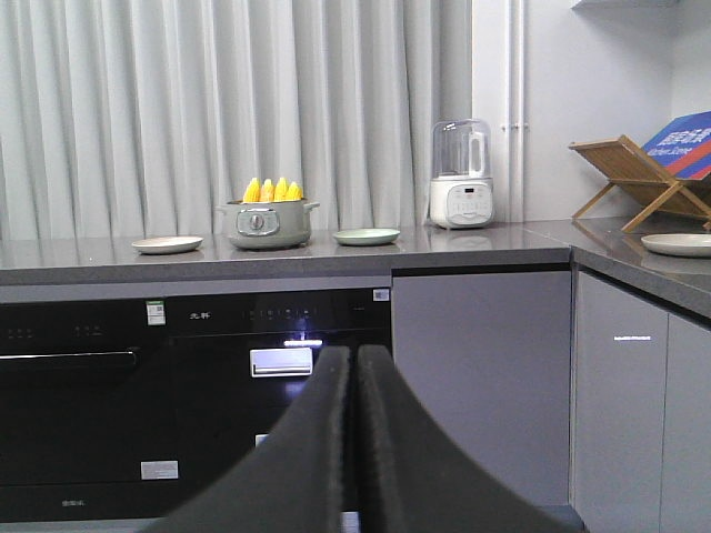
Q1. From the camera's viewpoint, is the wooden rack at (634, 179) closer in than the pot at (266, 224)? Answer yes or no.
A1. no

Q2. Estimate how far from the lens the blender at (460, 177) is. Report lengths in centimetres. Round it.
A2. Depth: 183 centimetres.

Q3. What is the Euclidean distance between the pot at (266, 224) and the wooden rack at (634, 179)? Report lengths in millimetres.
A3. Roughly 1138 millimetres in a straight line.

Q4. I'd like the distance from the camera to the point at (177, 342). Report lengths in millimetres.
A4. Around 1456 millimetres.

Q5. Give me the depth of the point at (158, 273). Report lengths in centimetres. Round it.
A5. It's about 142 centimetres away.

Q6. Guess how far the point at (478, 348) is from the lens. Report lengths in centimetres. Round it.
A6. 146 centimetres, roughly.

